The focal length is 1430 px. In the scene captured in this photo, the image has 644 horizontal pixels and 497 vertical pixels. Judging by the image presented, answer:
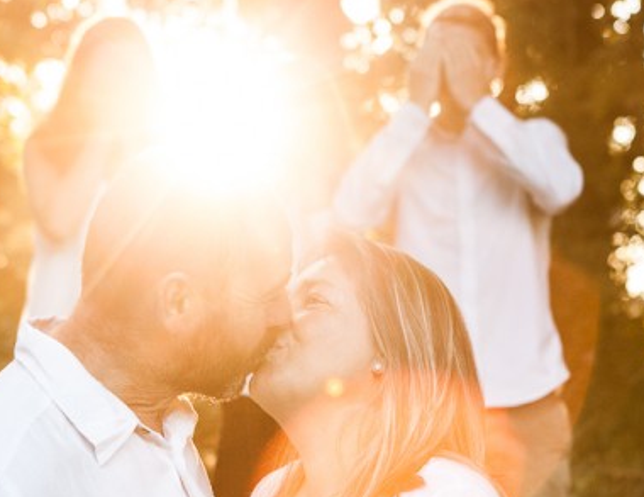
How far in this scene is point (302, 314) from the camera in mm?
2868

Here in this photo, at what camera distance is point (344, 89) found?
947cm

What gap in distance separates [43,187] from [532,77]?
169 inches

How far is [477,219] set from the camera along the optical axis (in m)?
5.26

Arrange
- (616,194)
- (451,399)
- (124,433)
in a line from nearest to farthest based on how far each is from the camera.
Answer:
(124,433) < (451,399) < (616,194)

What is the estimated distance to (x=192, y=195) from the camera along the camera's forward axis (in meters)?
2.33

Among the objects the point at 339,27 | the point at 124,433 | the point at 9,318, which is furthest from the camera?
the point at 9,318

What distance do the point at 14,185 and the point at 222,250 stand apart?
786 inches

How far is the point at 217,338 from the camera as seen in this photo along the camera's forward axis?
240cm

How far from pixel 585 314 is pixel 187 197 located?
5.83 metres

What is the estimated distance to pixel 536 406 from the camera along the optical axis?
5129 millimetres

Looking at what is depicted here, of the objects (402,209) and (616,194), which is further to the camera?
(616,194)

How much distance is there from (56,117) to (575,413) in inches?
154

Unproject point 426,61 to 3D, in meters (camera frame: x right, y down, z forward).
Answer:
(0.39, -0.69, 5.40)

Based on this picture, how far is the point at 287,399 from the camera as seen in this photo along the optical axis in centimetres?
284

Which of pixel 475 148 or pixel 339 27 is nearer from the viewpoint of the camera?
pixel 475 148

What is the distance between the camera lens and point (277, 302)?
2559 millimetres

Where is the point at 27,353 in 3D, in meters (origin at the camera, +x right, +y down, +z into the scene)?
(-0.48, 0.17, 2.34)

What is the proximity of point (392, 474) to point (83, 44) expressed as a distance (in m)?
2.71

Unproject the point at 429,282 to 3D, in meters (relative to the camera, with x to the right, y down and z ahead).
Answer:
(0.22, 0.07, 2.92)

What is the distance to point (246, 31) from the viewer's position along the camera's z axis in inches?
368

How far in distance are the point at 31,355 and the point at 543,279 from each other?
328 centimetres

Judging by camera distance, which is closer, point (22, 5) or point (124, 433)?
point (124, 433)
